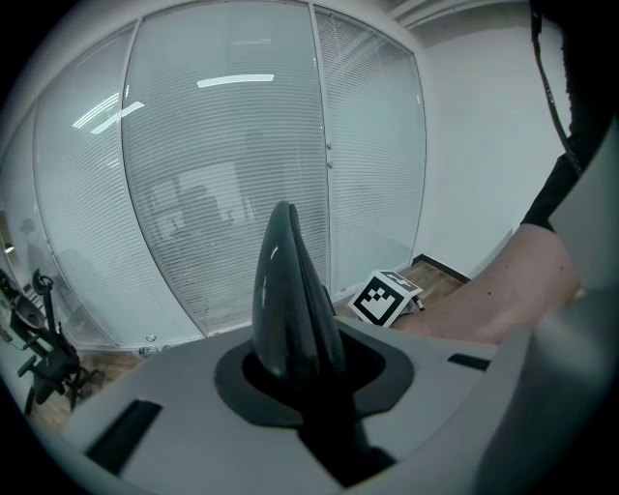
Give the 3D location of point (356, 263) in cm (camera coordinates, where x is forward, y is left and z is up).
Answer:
(129.6, -41.8, -15.1)

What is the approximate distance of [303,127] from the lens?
0.72 metres

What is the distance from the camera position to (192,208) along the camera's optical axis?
0.67m

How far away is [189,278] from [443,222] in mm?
2478

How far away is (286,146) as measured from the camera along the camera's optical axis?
0.74 meters

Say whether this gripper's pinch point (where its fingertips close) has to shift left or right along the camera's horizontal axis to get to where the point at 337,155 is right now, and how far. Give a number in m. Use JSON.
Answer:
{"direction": "right", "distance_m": 0.164}

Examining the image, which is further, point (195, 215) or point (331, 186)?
point (331, 186)

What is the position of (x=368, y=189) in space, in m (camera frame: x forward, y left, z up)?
(1.048, -0.445, 0.444)

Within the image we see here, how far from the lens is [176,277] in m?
0.75

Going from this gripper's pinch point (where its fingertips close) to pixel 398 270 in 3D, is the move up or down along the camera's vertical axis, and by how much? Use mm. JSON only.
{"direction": "down", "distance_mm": 237}

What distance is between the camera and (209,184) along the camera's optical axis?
65.8 centimetres

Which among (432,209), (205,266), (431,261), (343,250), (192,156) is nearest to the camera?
(192,156)

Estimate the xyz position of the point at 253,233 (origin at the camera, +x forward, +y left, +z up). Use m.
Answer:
(0.859, 0.348, 0.083)

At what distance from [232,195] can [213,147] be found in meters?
0.28

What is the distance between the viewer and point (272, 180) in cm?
78.4

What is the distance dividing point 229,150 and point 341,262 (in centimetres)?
111.6

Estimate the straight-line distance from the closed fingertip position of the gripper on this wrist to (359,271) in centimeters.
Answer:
134.1

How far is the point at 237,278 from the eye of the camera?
0.92m

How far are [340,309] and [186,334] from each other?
1.39 meters

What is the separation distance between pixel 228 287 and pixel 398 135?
181.8cm

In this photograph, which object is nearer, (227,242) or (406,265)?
(227,242)

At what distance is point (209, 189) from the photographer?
66.9 centimetres

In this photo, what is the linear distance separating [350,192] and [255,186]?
64.4cm

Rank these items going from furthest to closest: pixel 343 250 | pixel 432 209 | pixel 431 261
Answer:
pixel 431 261 → pixel 432 209 → pixel 343 250

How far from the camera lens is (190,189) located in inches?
24.53

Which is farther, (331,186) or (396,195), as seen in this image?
(396,195)

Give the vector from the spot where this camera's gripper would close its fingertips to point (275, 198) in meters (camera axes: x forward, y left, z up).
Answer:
(0.722, 0.219, 0.342)
